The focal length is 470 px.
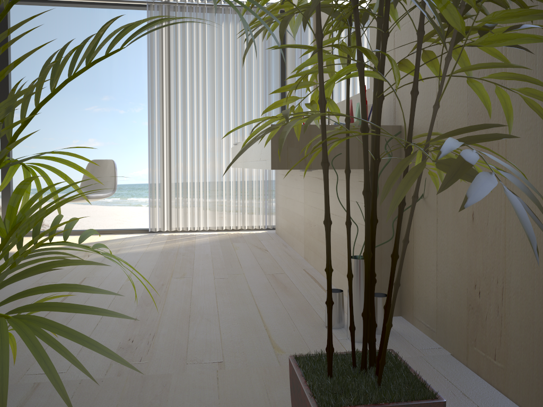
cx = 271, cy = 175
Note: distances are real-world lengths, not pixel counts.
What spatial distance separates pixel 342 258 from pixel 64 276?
1544 mm

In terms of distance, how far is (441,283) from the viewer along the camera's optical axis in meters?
1.58

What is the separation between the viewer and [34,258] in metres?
3.14

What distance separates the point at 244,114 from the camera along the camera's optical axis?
4262 mm

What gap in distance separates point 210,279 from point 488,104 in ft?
6.46

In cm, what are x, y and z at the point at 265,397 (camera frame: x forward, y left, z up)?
(124, 1, -59)

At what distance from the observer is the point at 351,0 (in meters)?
0.73

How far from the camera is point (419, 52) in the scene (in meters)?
0.69

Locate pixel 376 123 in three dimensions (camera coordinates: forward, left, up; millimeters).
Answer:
(772, -172, 85)

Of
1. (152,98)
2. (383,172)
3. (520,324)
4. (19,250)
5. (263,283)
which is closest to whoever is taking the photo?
(19,250)

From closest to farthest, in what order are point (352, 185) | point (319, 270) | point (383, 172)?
point (383, 172) < point (352, 185) < point (319, 270)

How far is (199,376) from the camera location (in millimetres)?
1370

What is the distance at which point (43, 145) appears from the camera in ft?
43.9

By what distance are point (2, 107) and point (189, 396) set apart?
969 millimetres

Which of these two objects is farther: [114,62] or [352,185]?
[114,62]

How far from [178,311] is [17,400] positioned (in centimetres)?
80

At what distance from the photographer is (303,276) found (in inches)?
102

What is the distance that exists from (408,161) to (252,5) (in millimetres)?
504

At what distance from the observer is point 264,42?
4287 mm

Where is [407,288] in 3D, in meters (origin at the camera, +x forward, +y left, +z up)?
(1.85, -0.53, -0.45)

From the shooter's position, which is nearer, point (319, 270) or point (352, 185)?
point (352, 185)

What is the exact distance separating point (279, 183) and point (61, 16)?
1221 cm

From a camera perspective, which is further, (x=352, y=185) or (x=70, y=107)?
(x=70, y=107)
